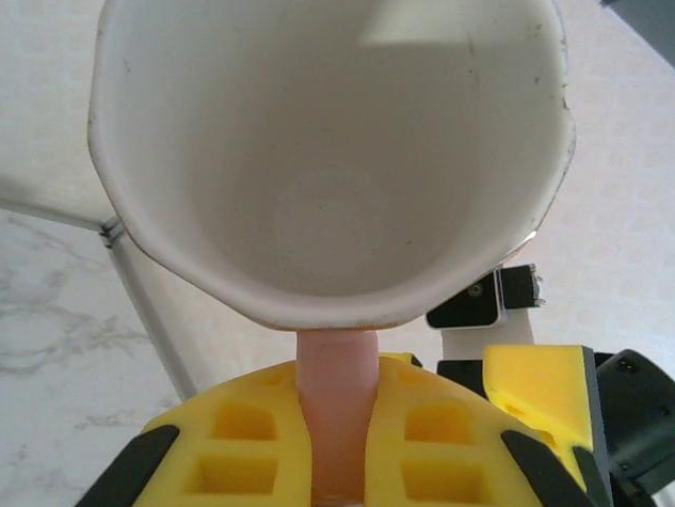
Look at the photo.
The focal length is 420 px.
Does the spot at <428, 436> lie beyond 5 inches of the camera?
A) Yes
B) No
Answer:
B
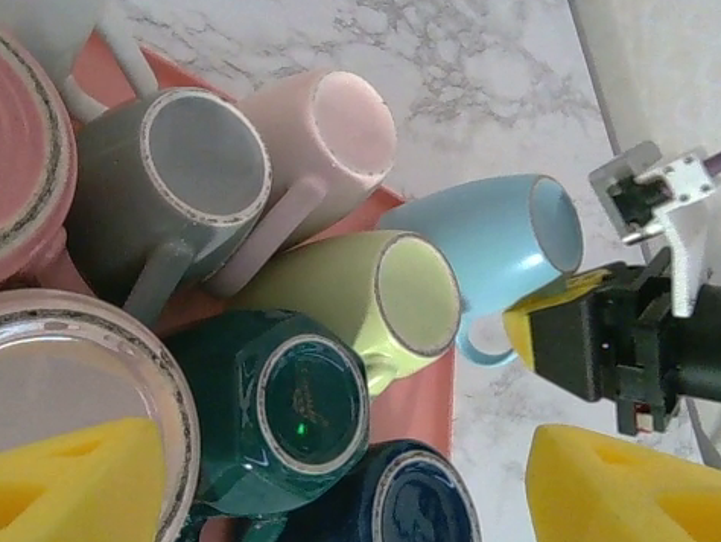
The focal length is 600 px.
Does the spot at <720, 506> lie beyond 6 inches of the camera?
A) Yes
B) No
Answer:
B
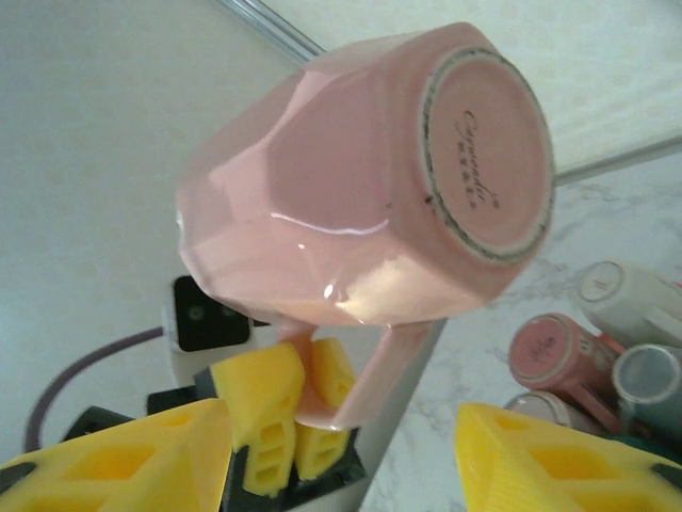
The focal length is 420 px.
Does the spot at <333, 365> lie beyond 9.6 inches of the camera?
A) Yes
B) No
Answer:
B
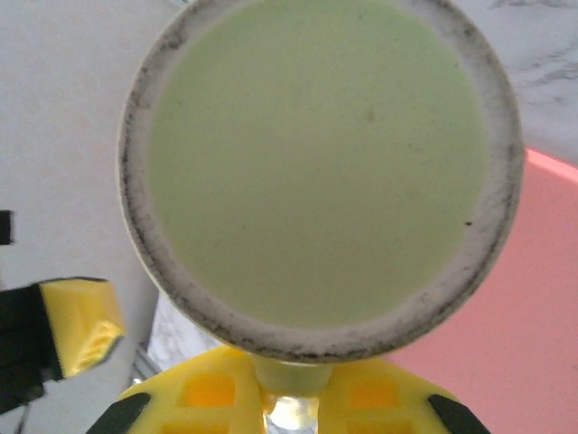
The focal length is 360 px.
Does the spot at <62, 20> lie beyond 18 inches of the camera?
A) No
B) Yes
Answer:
B
